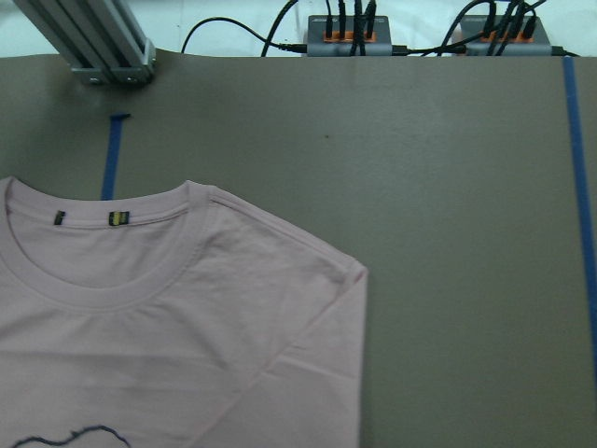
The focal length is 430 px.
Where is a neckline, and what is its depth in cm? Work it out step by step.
Location: (187, 200)
Opposite edges: (102, 311), (105, 201)
Size in the image = √((105 − 102)² + (311 − 201)²) = 110 px
Real size ≈ 9.1 cm
Depth = focal length × real size / size in the image = 430 × 9.1 / 110 = 35.6 cm
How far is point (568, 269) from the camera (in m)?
0.35
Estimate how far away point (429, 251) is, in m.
0.35
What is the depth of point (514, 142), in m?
0.37
